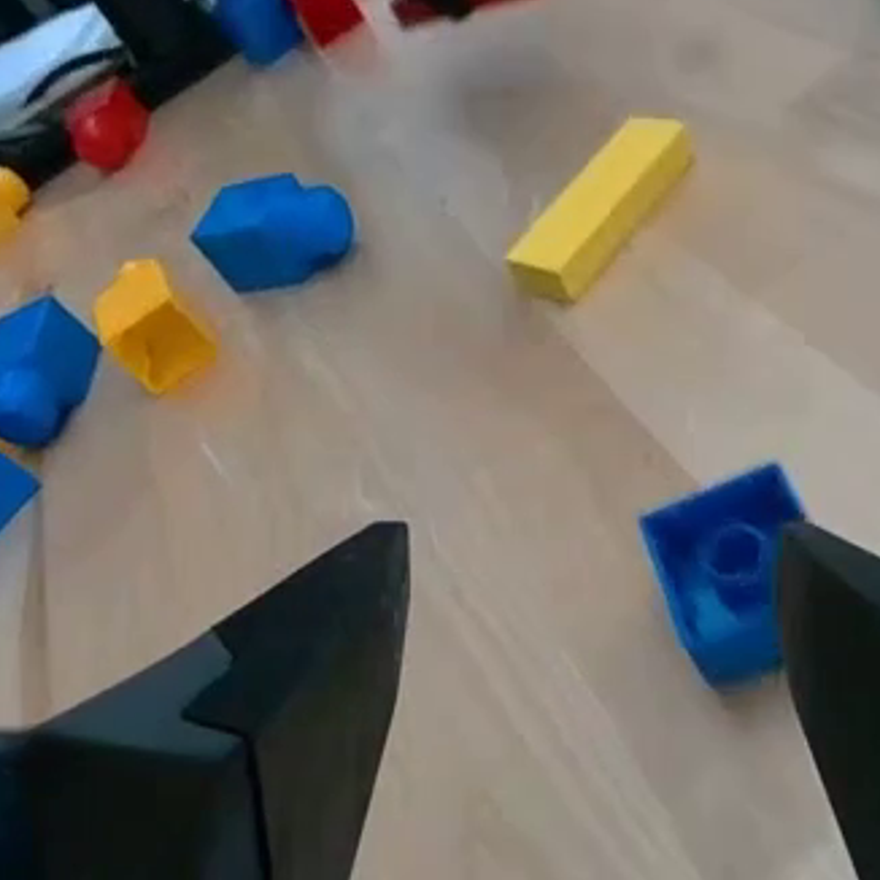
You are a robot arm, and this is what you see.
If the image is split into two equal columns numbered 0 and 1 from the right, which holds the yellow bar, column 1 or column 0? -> column 0
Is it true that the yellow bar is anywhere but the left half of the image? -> yes
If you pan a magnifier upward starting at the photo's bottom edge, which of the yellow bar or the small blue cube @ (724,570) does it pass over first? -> the small blue cube
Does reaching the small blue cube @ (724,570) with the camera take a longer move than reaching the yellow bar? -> no
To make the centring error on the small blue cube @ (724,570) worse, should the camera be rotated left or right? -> left
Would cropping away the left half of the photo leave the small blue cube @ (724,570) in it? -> yes
